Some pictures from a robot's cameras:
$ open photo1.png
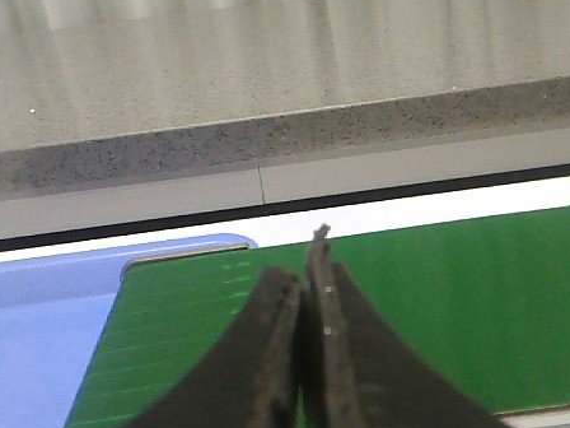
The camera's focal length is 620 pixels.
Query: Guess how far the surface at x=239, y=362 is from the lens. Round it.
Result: 3 in.
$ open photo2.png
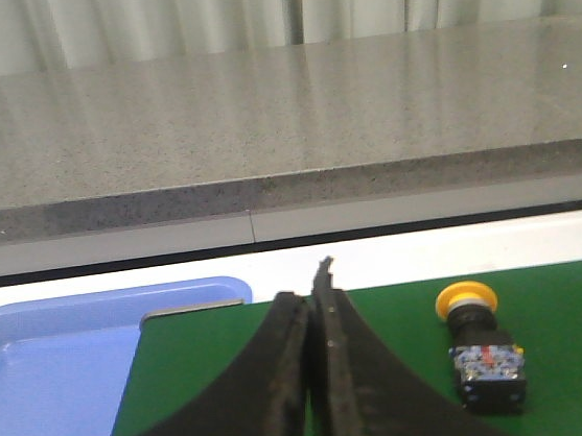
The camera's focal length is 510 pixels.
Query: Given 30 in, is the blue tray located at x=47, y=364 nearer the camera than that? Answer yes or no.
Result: Yes.
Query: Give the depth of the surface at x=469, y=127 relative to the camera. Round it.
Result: 23 in.
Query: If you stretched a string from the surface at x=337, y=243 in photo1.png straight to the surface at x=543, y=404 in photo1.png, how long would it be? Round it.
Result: 6 in.
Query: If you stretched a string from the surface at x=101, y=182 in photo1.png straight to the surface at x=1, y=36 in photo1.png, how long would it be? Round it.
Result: 23 in.
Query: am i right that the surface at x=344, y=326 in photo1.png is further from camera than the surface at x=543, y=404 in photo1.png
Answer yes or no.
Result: No.
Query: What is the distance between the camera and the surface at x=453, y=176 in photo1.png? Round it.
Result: 22 in.
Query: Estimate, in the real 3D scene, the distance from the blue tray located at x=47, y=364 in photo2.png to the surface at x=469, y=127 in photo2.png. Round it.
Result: 19 in.
